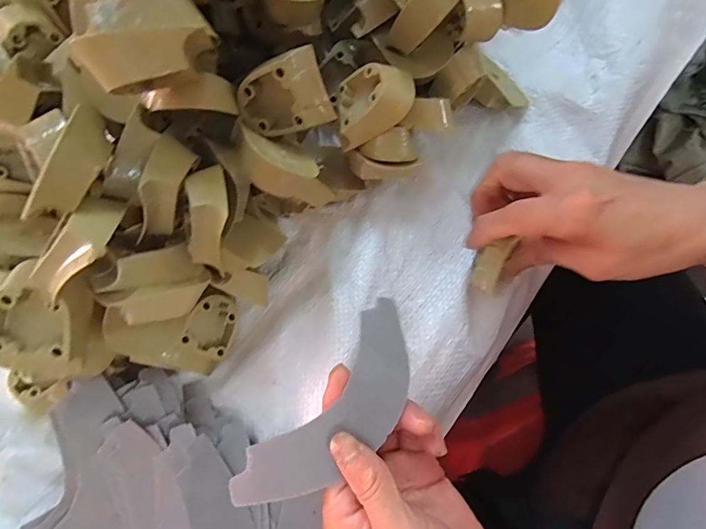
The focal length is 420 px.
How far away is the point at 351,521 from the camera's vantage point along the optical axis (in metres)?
0.196

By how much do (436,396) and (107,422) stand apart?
19.3 cm

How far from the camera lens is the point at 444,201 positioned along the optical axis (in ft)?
0.984

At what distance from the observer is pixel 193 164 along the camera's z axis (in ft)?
0.732

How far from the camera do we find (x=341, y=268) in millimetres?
284

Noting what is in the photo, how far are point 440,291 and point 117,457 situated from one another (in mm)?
215

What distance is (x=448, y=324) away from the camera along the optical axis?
10.65 inches

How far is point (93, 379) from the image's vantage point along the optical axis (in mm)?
241

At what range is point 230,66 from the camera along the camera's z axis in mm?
321

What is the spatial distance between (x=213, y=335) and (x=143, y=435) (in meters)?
0.069

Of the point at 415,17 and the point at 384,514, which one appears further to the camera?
the point at 415,17

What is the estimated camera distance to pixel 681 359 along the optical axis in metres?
0.441

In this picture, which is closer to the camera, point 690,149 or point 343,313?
point 343,313

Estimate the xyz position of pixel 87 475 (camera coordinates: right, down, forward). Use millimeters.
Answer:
(-148, 118, 232)

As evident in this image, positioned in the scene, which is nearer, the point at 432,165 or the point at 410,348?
the point at 410,348

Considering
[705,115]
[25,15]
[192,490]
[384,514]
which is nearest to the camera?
[384,514]

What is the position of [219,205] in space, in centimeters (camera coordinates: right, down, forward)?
(-6.2, -2.8, 19.4)

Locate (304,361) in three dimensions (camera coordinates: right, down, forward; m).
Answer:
(-0.031, 0.062, 0.269)

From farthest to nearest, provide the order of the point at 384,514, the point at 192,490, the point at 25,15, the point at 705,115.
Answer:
1. the point at 705,115
2. the point at 25,15
3. the point at 192,490
4. the point at 384,514

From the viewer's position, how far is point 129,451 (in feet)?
0.767

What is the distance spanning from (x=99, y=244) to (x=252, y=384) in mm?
132

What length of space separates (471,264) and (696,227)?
118 mm

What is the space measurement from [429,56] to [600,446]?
0.322 metres
